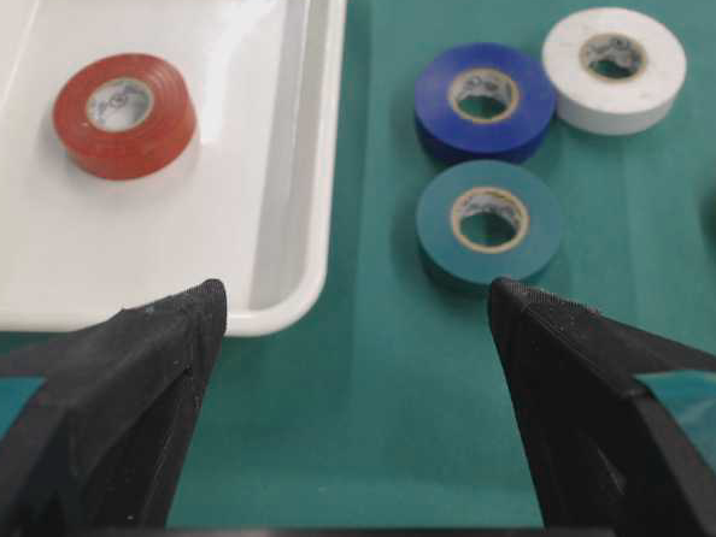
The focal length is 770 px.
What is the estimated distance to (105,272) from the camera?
393 millimetres

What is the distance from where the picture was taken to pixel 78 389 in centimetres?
9.7

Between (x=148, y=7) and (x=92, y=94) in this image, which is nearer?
(x=92, y=94)

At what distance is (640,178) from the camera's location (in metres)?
0.408

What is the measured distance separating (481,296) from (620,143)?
4.91 inches

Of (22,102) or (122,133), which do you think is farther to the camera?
(22,102)

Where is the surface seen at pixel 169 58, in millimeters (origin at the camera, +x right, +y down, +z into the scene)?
(-114, -127, 462)

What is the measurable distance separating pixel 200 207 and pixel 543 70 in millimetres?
201

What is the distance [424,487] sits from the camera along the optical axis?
1.100 feet

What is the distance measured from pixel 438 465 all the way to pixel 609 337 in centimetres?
23.2

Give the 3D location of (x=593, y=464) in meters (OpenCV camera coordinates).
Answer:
(0.039, 0.032, 0.126)

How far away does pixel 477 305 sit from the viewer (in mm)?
377

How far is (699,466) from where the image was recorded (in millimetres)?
89

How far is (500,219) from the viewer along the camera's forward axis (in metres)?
0.397

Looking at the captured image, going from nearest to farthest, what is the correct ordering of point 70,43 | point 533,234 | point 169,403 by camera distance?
point 169,403, point 533,234, point 70,43

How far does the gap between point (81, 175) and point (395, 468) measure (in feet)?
0.773

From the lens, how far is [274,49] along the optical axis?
1.519 feet

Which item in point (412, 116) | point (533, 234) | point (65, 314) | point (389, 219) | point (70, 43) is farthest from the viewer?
point (70, 43)

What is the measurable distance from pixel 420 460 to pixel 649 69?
0.246 meters

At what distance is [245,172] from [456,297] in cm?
13.5

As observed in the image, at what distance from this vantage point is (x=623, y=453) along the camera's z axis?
105 mm

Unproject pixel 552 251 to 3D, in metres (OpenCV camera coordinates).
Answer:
(0.094, -0.008, 0.369)

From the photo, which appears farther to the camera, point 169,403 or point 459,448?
point 459,448
